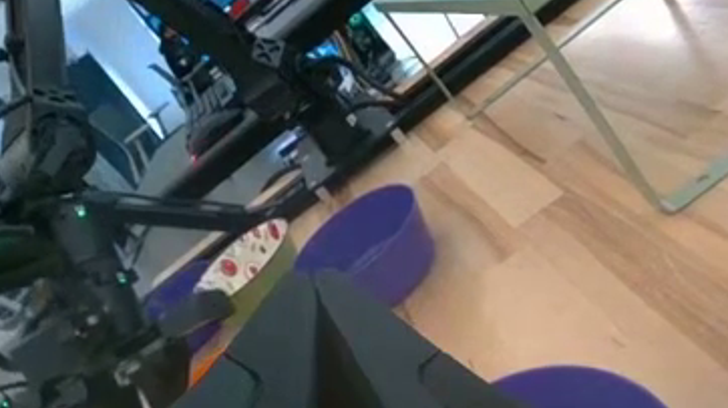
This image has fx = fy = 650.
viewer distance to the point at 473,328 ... 42.2 cm
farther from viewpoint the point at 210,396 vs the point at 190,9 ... the point at 190,9
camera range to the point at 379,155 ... 75.9 cm
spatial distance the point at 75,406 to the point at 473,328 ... 27.7 cm
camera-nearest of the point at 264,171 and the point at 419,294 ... the point at 419,294
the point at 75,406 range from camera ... 43.8 cm
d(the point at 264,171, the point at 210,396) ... 93.6 cm
